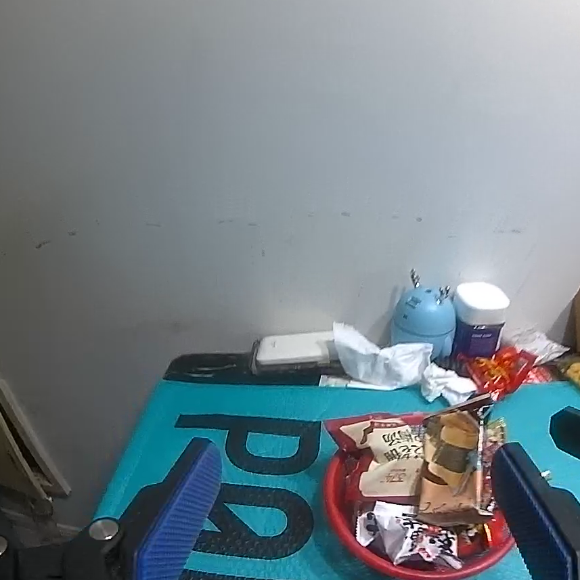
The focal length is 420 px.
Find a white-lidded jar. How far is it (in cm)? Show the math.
Location: (480, 302)
Edge pixels: (480, 356), (482, 282)
Apparent span = sqrt((482 - 480)^2 + (356 - 282)^2) = 74 px
Real span: about 10.1 cm
Depth = focal length * real span / apparent span = 420 * 10.1 / 74 = 57.3 cm
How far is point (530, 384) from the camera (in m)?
0.52
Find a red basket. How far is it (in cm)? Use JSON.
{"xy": [337, 507], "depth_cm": 31.4}
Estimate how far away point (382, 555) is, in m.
0.29
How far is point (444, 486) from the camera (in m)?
0.30
